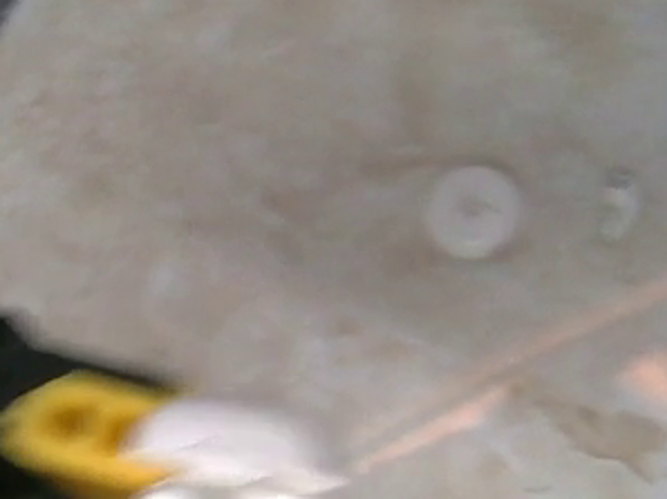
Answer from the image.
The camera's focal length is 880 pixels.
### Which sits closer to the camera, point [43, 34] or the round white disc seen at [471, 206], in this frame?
the round white disc seen at [471, 206]

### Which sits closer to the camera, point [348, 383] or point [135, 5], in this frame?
point [348, 383]

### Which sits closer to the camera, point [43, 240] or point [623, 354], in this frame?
point [623, 354]

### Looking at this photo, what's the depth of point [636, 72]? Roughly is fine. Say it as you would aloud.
four hundred seventy-nine millimetres

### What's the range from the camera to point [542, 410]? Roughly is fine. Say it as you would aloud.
four hundred twenty-nine millimetres

